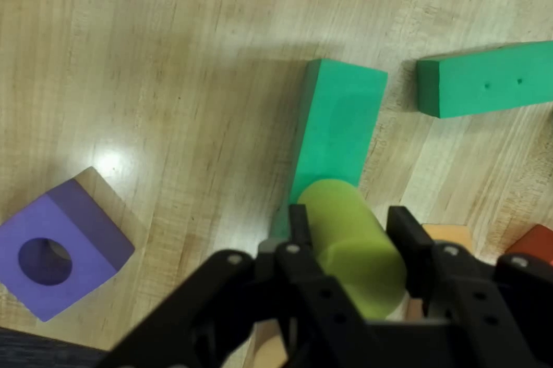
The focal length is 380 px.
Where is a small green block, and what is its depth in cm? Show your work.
Location: (503, 78)
Endpoints: (486, 51), (496, 110)
Size in the image = √((496 − 486)² + (110 − 51)²) = 60 px
Actual size ≈ 3.7 cm
Distance from the camera = focal length × actual size / size in the image = 380 × 3.7 / 60 = 23.4 cm
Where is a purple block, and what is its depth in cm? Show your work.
Location: (48, 280)
Endpoints: (21, 209), (87, 293)
Size in the image = √((87 − 21)² + (293 − 209)²) = 107 px
Actual size ≈ 7.4 cm
Distance from the camera = focal length × actual size / size in the image = 380 × 7.4 / 107 = 26.3 cm
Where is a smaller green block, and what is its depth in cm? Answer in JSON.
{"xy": [343, 86], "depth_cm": 20.2}
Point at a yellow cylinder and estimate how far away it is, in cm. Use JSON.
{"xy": [357, 254], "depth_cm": 14.4}
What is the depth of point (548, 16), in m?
0.263
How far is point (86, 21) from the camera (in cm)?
26.6
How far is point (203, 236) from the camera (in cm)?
31.3
